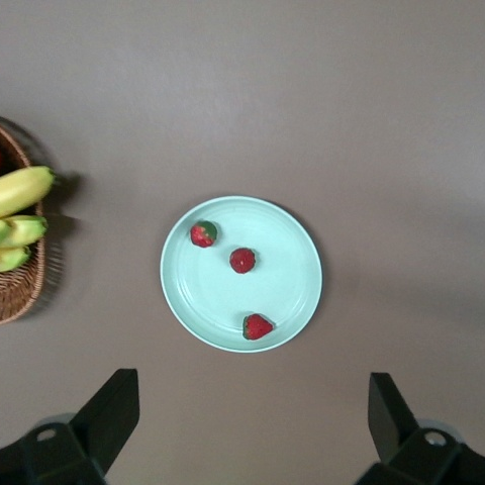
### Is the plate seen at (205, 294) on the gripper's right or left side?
left

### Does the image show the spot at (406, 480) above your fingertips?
no

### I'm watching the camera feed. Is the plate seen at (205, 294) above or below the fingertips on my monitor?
above

